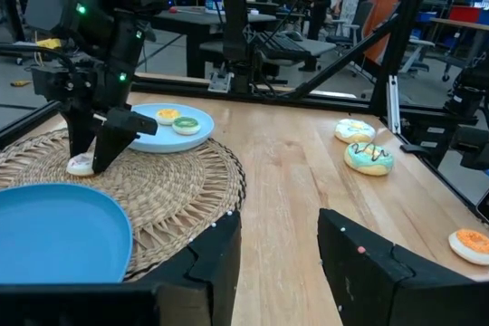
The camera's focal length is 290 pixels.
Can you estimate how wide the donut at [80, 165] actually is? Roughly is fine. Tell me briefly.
The width of the donut at [80, 165] is 31 millimeters.
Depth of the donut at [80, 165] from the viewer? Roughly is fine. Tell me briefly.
The range from the camera to the donut at [80, 165] is 390 millimeters.
